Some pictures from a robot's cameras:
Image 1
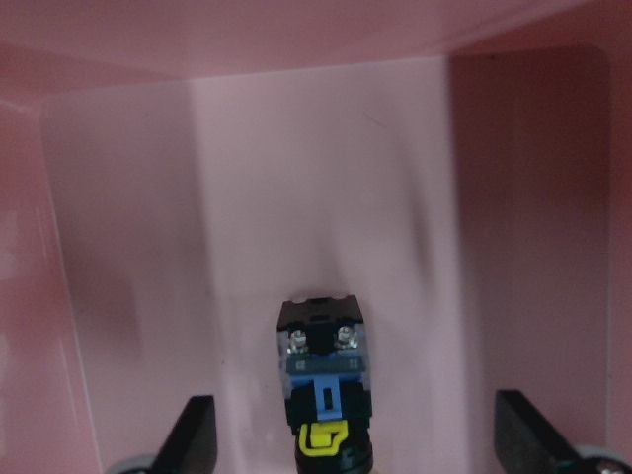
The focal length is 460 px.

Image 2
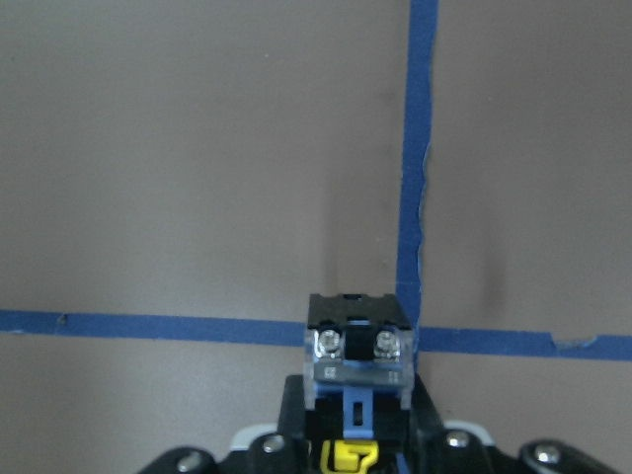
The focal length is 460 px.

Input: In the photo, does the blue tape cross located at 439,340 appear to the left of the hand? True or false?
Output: False.
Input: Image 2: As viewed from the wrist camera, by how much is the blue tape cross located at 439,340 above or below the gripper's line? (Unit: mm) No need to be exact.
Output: That's 17mm up, gripper frame.
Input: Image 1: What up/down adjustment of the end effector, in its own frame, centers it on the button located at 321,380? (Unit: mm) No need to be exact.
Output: Around 11mm up, I think.
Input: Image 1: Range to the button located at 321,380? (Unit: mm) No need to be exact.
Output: Somewhere near 153mm.
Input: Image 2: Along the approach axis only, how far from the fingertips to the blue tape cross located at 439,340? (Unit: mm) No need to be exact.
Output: 18mm in the pointing direction.
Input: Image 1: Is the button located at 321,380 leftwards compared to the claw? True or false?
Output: True.
